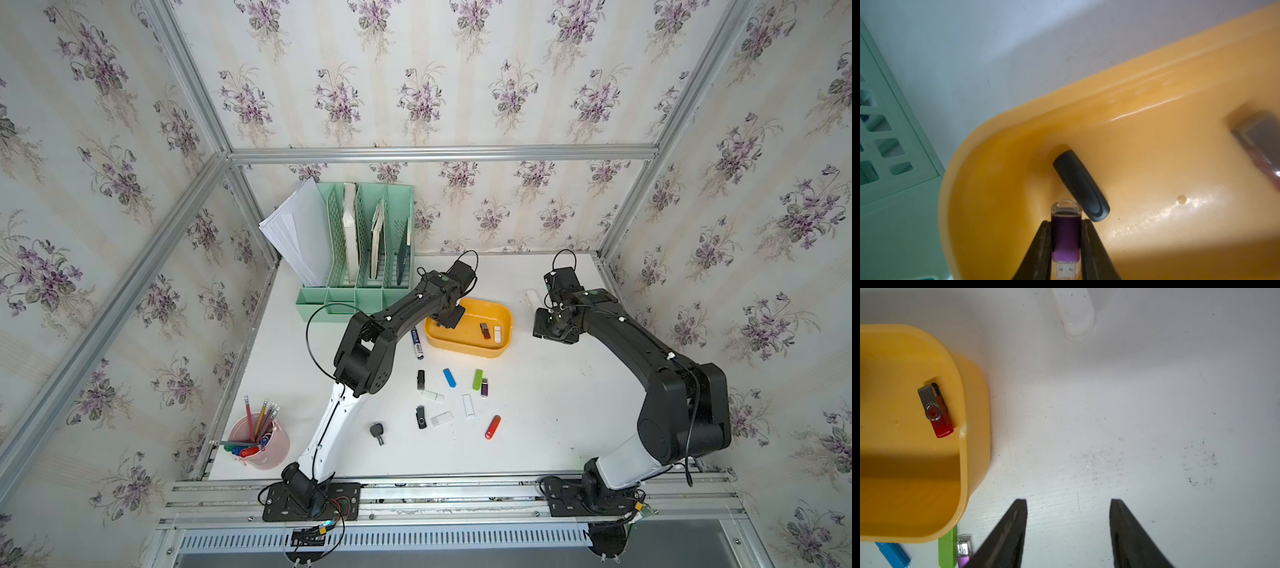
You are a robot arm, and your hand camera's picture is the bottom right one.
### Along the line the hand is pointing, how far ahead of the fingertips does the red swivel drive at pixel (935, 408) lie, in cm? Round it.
Around 10 centimeters forward.

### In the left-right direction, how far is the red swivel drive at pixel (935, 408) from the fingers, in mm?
136 millimeters left.

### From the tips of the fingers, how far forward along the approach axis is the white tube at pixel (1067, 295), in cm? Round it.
11 centimeters or so.

